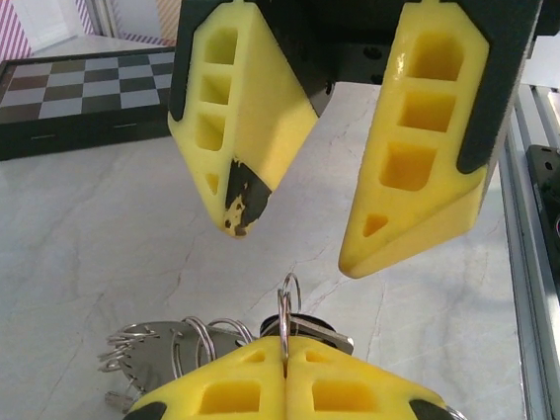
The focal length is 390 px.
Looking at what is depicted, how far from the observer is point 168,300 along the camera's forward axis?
0.890 ft

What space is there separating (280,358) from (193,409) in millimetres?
21

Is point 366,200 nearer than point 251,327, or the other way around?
point 366,200

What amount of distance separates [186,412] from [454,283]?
27.2 cm

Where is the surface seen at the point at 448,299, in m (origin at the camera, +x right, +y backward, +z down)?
(0.122, -0.277, 0.065)

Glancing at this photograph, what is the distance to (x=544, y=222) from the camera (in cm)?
33.7

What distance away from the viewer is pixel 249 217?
119 millimetres

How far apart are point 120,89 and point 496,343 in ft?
1.436

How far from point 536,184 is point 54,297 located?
43.2 cm

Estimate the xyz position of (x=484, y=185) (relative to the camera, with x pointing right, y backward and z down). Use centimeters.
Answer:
(4.2, -7.9, -0.5)

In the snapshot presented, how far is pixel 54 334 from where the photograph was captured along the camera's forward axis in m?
0.249

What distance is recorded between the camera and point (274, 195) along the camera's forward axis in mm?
365

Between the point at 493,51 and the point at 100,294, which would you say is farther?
the point at 100,294

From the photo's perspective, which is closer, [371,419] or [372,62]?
[371,419]

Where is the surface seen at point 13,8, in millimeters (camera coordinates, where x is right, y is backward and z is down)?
(-419, -610, -317)

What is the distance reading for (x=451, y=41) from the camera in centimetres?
8.0

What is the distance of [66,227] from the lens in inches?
12.80

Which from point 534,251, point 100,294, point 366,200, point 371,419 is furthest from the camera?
point 534,251

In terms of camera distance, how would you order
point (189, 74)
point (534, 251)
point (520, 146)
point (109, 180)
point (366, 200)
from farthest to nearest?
point (520, 146) → point (109, 180) → point (534, 251) → point (189, 74) → point (366, 200)

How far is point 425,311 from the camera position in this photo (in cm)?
26.9

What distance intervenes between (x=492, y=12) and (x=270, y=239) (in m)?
0.258

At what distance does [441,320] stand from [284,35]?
0.736ft

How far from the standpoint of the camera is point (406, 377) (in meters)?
0.232
